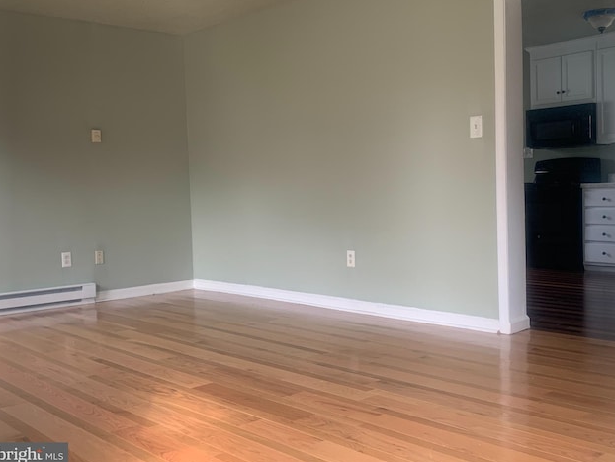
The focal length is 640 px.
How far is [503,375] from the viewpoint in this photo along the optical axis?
2641 millimetres

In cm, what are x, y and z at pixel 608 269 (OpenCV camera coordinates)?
(282, 36, 596)

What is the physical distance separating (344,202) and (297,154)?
54 centimetres

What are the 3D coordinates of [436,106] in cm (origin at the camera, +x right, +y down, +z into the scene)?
(73, -71, 362)

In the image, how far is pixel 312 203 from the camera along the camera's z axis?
14.3 feet

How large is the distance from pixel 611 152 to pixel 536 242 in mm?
1165

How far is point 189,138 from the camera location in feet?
17.4

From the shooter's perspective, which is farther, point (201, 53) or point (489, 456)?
point (201, 53)

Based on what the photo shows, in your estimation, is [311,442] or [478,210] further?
[478,210]

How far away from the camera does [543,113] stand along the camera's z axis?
6.51 meters

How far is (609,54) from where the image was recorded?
6100 mm

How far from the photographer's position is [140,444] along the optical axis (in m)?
2.00

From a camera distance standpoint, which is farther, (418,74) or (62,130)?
(62,130)

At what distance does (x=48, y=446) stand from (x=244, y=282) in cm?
297

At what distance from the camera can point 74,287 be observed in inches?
184

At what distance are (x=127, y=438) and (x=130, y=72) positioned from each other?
3562 millimetres

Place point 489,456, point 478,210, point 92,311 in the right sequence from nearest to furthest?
point 489,456 → point 478,210 → point 92,311

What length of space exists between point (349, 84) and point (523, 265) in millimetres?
1558

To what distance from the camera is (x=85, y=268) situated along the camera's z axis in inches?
188

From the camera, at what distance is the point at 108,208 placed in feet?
16.0

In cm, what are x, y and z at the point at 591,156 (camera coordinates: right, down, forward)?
(287, -75, 642)

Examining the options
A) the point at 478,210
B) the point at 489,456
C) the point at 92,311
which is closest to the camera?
the point at 489,456

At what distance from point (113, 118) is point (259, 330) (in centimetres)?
225
